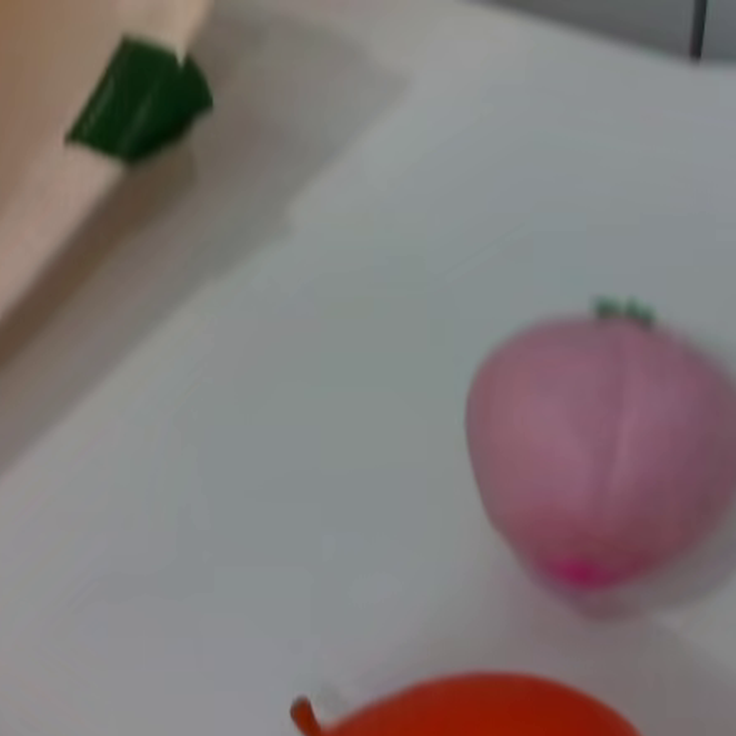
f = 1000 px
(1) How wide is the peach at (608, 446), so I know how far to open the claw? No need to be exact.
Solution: 6 cm
